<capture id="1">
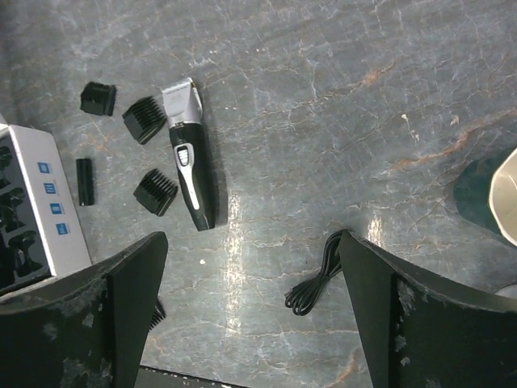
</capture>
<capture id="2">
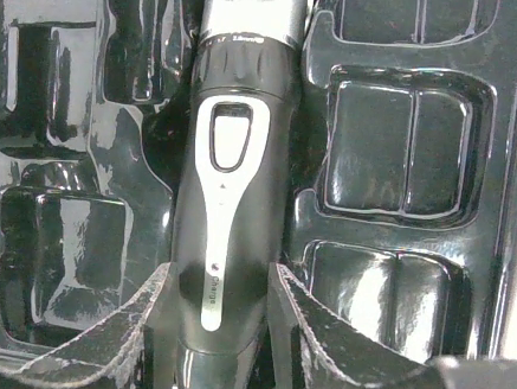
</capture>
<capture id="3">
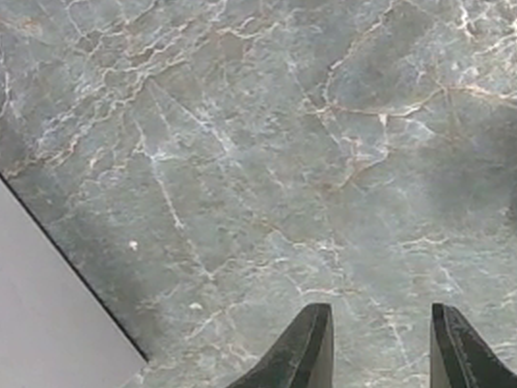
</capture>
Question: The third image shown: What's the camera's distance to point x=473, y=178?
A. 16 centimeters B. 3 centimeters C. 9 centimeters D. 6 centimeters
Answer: A

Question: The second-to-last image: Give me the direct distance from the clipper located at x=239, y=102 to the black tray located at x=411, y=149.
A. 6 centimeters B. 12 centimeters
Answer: A

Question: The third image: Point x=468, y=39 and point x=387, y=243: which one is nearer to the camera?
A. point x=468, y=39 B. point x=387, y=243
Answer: A

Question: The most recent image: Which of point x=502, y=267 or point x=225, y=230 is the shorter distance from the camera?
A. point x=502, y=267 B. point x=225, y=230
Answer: A

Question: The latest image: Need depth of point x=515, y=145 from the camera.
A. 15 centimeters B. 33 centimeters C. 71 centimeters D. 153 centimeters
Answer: A

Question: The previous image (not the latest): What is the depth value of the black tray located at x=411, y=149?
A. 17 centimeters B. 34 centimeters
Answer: A

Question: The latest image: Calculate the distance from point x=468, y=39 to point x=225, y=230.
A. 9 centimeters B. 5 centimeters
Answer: A

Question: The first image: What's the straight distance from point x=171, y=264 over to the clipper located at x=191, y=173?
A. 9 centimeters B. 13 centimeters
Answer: B

